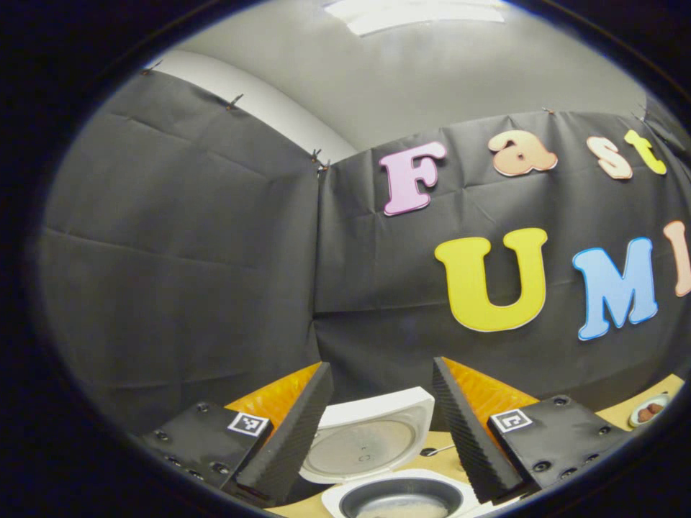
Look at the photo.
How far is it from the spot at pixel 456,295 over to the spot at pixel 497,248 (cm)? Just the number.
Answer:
20.7
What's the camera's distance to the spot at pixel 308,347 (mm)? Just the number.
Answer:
871
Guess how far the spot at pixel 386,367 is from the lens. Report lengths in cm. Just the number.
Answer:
69.7
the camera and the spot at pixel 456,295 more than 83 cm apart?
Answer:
no
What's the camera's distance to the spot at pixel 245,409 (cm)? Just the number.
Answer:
8.1
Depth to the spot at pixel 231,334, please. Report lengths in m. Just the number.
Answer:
0.622
